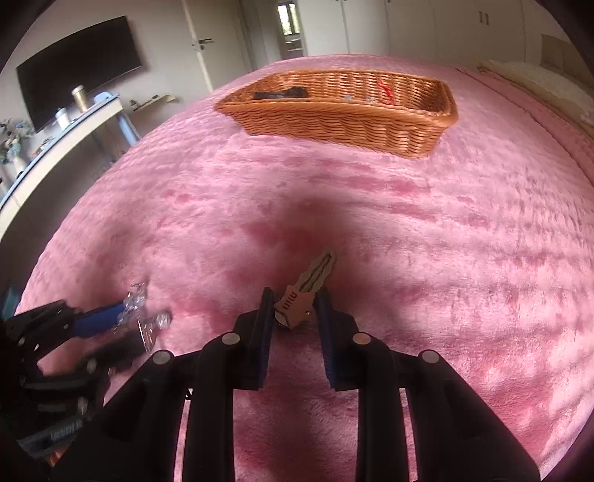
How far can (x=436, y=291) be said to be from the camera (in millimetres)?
115

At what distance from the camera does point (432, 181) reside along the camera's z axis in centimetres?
17.8

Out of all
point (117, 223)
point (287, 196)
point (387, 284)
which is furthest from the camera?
point (117, 223)

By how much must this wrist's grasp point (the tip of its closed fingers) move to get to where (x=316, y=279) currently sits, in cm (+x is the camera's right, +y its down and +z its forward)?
(1.1, -1.4, 0.3)

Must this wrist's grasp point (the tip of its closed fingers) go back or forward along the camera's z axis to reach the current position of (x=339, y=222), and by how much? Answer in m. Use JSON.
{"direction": "forward", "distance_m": 0.033}

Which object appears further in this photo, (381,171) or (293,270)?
(381,171)

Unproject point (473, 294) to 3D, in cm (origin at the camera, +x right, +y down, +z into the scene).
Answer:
(10.9, 3.3, 10.7)

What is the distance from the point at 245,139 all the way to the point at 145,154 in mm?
241

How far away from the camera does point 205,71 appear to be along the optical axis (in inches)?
64.95

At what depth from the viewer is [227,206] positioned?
7.70 inches

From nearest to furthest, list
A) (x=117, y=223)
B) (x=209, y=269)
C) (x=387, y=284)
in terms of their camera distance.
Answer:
(x=387, y=284)
(x=209, y=269)
(x=117, y=223)

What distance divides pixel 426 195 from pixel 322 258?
10.9 centimetres

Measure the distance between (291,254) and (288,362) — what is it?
0.227ft

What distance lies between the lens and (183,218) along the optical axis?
19.5cm

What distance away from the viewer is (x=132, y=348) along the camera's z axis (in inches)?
4.09

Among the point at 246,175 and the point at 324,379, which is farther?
the point at 246,175

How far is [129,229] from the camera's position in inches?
8.01

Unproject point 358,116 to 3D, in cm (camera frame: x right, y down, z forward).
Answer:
(5.8, -11.5, 18.3)

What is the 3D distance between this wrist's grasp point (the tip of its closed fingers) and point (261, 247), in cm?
5.0

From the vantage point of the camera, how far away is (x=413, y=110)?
151mm

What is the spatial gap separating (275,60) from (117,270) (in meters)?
4.130

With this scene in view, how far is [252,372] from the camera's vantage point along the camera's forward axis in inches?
2.59

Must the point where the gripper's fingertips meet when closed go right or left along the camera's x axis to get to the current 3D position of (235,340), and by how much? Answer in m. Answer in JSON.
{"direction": "left", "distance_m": 0.024}

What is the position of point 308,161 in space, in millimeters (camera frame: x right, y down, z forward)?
(12, -80, 221)

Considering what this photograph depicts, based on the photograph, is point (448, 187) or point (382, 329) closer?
point (382, 329)

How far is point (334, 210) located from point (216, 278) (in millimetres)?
98

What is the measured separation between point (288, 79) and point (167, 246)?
13.76 inches
